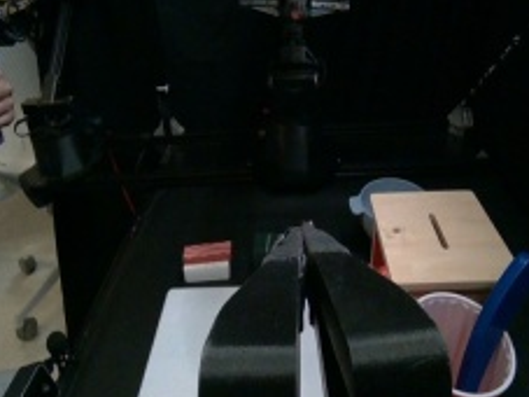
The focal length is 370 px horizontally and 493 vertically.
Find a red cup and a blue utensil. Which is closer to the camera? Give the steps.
Red cup: at (455, 316), depth ≈ 39.5 cm
Blue utensil: at (513, 286), depth ≈ 33.9 cm
Compare the depths: 33.9 < 39.5
Answer: blue utensil
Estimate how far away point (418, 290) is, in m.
0.413
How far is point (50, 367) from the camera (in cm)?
47.7
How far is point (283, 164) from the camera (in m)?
0.739
